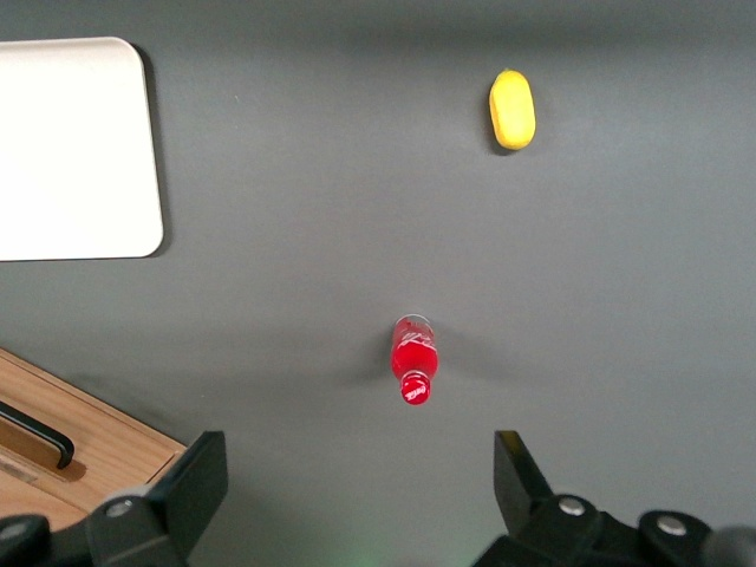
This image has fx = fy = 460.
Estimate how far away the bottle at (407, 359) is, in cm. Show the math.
Real size ≈ 4.9 cm
Endpoints: (391, 359), (437, 359)
Size in the image = 437 - 391 = 46 px
Distance from the camera = focal length * real size / size in the image = 460 * 4.9 / 46 = 49.0 cm
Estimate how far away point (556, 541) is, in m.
0.083
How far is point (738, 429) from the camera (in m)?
0.624
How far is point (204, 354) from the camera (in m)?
0.619
